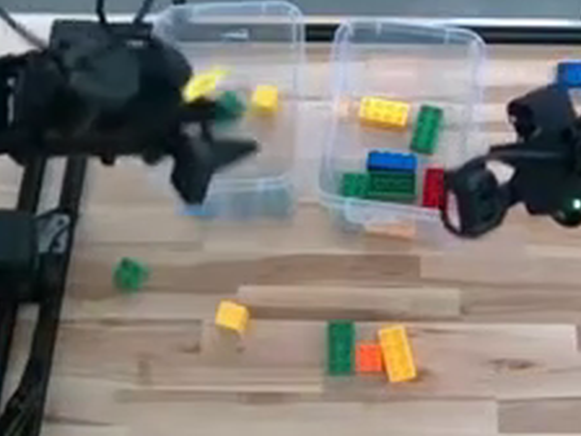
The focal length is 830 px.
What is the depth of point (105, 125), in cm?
71.5
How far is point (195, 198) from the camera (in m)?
0.726
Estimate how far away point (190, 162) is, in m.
0.705
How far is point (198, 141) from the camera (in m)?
0.721
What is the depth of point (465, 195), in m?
0.690
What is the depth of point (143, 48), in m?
0.740
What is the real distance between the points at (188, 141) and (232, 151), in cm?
6.9
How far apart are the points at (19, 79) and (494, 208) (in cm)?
40.5
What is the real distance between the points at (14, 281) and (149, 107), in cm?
33.5
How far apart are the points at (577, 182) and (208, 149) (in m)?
0.315
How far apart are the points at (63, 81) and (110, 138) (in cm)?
10.0
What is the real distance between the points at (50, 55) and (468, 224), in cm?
35.9
